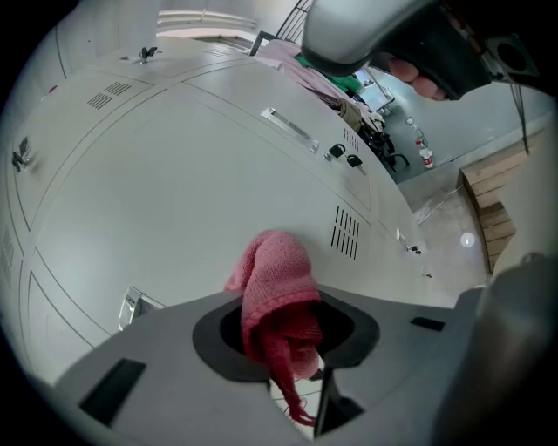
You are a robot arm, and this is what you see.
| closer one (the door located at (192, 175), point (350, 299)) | Point (350, 299) |
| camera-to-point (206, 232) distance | 10cm |
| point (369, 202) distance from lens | 25cm |
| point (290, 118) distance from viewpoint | 19cm |
